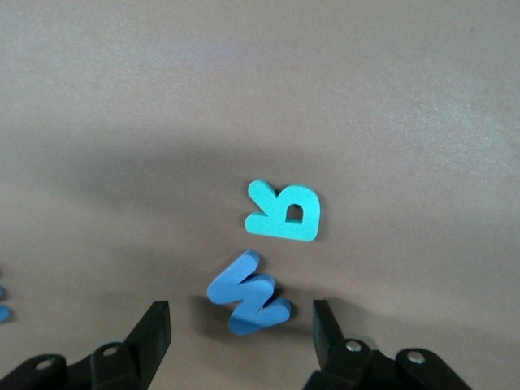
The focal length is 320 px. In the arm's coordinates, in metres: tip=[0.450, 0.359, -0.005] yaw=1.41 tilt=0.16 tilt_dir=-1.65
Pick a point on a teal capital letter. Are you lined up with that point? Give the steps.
Teal capital letter: at (285, 212)
Going straight down, the gripper lands at: (241, 310)
Error right in the image ≈ 0.024 m
Error up in the image ≈ 0.053 m
Image right, in the arm's axes = (cos(yaw), sin(yaw)) = (cos(1.41), sin(1.41)) = (0.160, 0.987)
Image up, in the arm's axes = (-sin(yaw), cos(yaw)) = (-0.987, 0.160)
Move = error right × image right + error up × image up = 0.024 × (0.160, 0.987) + 0.053 × (-0.987, 0.160) = (-0.048, 0.032) m
New position = tip + move = (0.450, 0.359) + (-0.048, 0.032) = (0.402, 0.391) m
Distance to move = √((-0.048)² + 0.032²) = 0.058 m
Lined up (within 0.02 m)? 0.058 ≥ 0.02, so no
